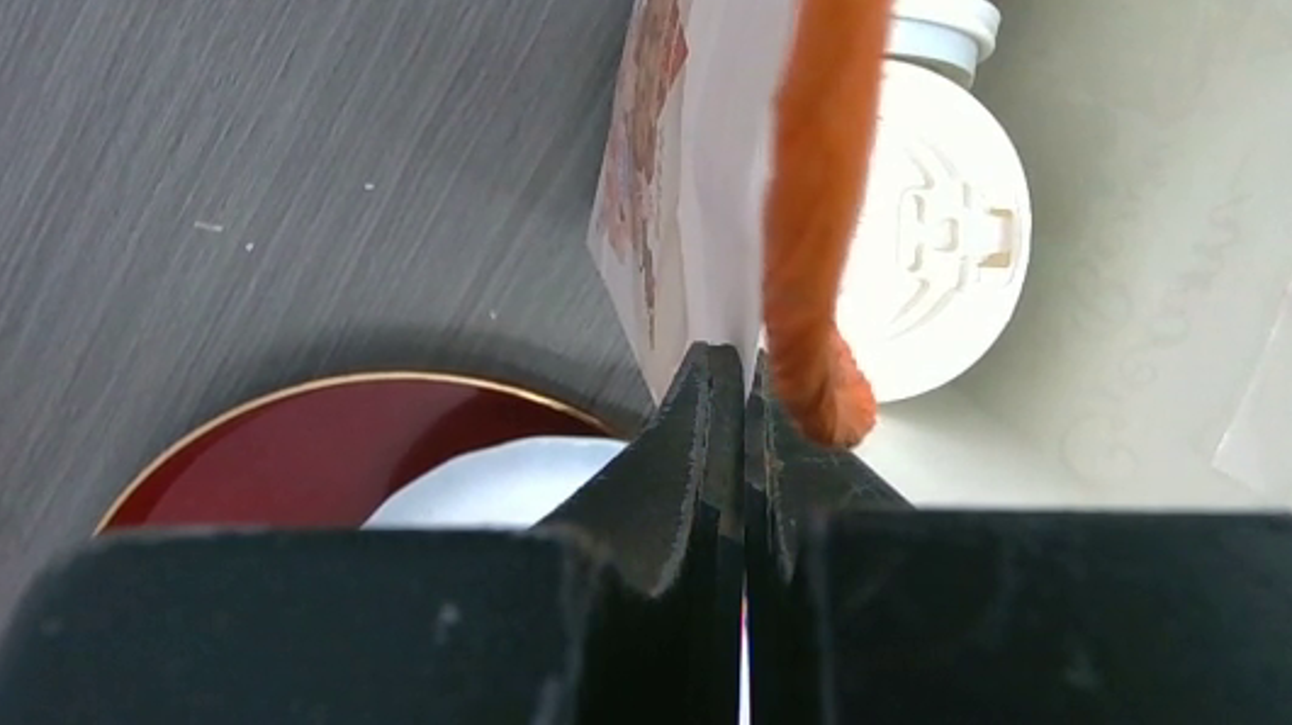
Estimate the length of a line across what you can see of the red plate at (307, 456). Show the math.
True span: about 18.6 cm
Edges: (131, 487), (582, 412)
Span in the image = sqrt((582 - 131)^2 + (487 - 412)^2) = 457 px
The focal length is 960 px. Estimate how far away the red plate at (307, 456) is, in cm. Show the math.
Depth = focal length * true span / span in the image = 960 * 18.6 / 457 = 39.1 cm
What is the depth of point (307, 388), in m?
0.382
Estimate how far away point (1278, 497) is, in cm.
20.5
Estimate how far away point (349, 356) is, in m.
0.404
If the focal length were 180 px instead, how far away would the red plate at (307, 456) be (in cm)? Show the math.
Depth = focal length * true span / span in the image = 180 * 18.6 / 457 = 7.3 cm
